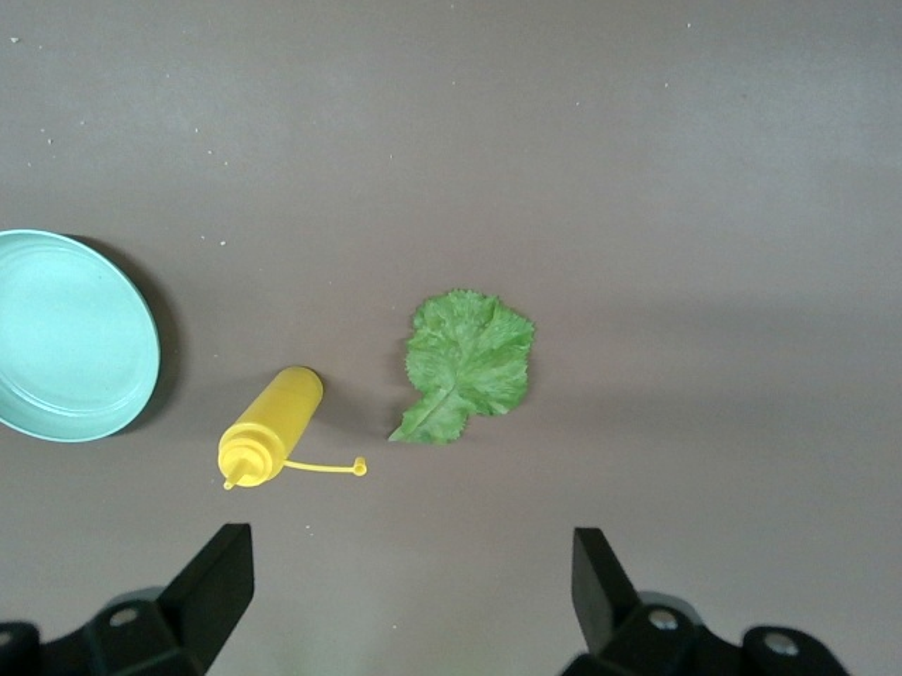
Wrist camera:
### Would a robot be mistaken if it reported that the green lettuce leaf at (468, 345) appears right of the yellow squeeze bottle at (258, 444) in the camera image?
No.

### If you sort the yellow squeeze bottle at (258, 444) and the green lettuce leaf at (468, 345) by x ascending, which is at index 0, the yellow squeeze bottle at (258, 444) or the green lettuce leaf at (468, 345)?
The yellow squeeze bottle.

